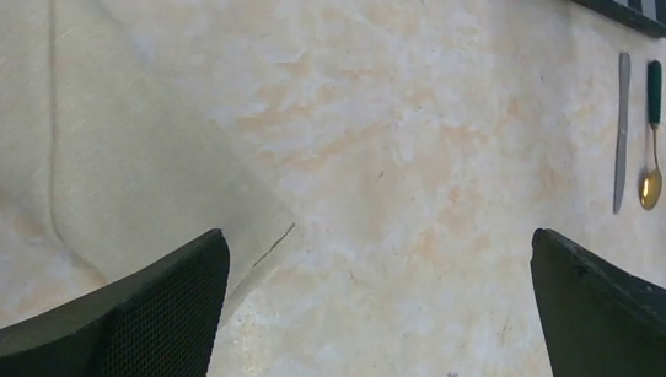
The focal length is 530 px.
1. depth from camera for point (x=166, y=274)
(in cm) A rough figure will do.
11
2. Point (x=103, y=102) vs point (x=148, y=291): is the first one nearer the camera? Yes or no?
no
3. Does point (x=54, y=87) lie farther from the camera than point (x=581, y=149)? Yes or no?
no
4. How far does point (x=277, y=263) lie from the point of view of this shot? (in cm) A rough figure will do.
31
5. How far away does point (x=224, y=172) sit from the point where this was shot? (in cm) A rough figure will do.
28
